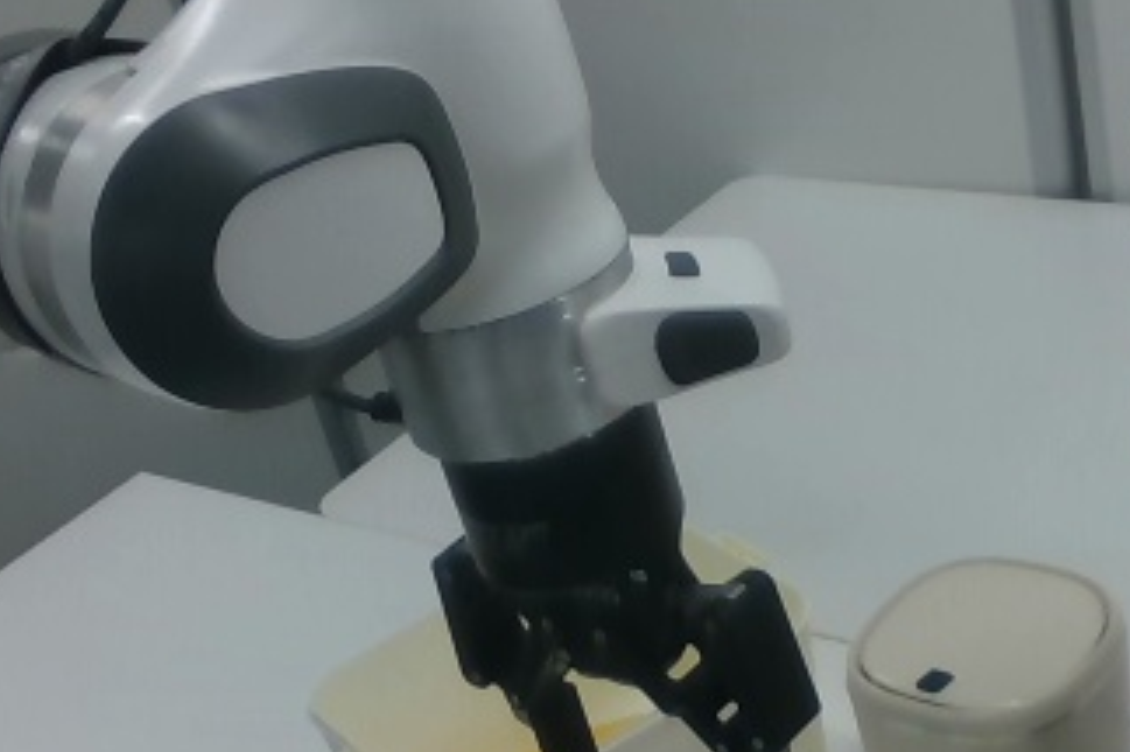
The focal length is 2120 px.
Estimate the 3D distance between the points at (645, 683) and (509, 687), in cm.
8.2
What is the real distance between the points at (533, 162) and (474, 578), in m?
0.194
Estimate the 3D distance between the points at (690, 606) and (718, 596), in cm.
1.2
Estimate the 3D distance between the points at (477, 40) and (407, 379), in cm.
11.3
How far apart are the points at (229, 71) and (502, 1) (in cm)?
8.4
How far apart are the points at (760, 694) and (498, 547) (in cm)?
9.9
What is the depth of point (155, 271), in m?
0.558
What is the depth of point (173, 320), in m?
0.564
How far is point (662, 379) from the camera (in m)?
0.666
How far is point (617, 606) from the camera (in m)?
0.719
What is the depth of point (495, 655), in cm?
79.6
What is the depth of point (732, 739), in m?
0.721
